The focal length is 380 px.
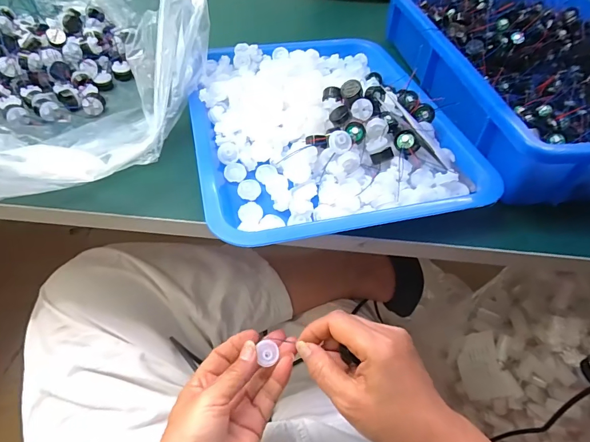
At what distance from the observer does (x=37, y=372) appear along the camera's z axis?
1.268ft

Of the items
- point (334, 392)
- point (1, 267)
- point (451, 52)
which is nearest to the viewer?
point (334, 392)

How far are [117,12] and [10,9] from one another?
0.140 m

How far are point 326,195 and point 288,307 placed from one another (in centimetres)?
23.3

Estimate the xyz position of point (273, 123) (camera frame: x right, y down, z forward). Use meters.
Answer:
(-0.022, -0.101, 0.398)

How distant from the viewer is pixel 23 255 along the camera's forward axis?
1.332 meters

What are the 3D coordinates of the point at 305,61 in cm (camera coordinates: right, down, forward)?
(1.3, -19.5, 46.9)

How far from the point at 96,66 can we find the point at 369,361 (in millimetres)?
456

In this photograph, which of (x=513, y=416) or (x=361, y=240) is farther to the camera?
(x=513, y=416)

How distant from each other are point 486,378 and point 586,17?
0.531 metres

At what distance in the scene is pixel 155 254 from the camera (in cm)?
47.7

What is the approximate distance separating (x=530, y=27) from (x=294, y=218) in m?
0.404

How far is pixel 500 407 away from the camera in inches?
23.27

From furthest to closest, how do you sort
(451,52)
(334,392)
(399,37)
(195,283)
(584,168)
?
1. (399,37)
2. (195,283)
3. (451,52)
4. (584,168)
5. (334,392)

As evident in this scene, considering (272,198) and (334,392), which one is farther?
(272,198)

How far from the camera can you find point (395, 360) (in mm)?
264

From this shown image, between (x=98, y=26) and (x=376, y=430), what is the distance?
583 mm

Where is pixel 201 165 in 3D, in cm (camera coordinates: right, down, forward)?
(-8.2, -4.9, 33.9)

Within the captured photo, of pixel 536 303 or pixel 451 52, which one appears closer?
pixel 451 52

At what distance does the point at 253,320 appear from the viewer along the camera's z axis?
1.606ft

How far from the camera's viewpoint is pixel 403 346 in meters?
0.272

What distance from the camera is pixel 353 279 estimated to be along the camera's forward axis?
0.543 meters

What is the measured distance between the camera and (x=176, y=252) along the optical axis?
1.593 ft
